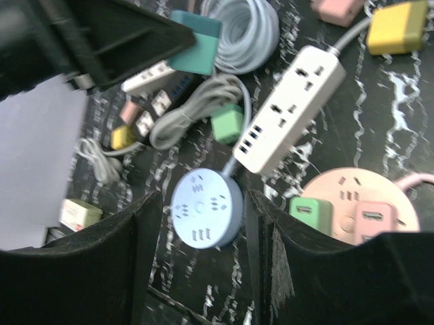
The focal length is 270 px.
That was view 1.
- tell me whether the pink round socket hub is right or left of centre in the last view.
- Right
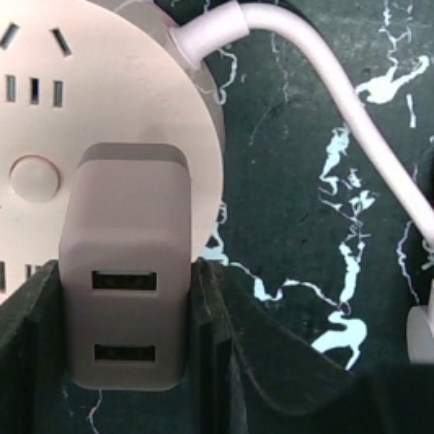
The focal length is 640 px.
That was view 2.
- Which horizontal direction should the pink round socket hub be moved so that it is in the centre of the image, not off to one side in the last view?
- Right
